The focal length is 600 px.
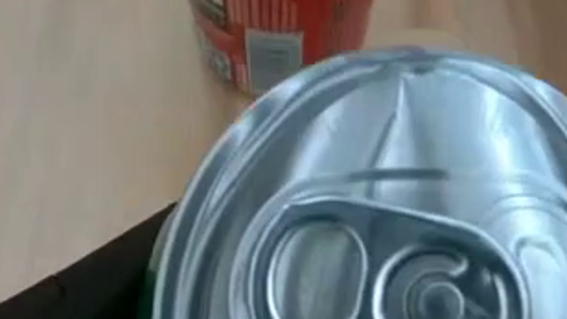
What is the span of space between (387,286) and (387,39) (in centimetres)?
18.2

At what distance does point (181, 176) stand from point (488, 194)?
0.15m

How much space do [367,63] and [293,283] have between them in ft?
0.11

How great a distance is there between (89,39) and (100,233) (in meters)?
0.08

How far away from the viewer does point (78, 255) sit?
0.20m

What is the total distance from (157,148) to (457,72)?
151 millimetres

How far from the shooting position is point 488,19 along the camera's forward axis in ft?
0.79

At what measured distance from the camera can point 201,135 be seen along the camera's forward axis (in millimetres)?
219

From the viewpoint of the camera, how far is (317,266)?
0.07 meters

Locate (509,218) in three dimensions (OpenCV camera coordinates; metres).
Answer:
(0.027, 0.007, 0.071)

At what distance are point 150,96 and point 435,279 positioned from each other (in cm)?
17.4

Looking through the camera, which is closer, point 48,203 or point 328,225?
point 328,225

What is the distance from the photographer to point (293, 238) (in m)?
0.07

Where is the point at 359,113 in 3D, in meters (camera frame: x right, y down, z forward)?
(0.010, -0.006, 0.080)

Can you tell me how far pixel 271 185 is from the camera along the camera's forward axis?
0.08m

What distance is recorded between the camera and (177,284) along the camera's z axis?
0.07 m

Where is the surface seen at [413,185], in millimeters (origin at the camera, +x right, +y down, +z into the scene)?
(16, 3, 74)

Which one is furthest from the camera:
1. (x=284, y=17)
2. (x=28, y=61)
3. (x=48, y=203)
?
(x=28, y=61)

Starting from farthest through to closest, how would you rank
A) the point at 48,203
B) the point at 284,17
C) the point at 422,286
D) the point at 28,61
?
the point at 28,61 > the point at 48,203 > the point at 284,17 > the point at 422,286

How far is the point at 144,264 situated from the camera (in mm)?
81

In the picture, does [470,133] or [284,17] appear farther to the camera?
[284,17]

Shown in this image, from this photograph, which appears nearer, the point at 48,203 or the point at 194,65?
the point at 48,203

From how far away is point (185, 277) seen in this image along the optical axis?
0.07 m
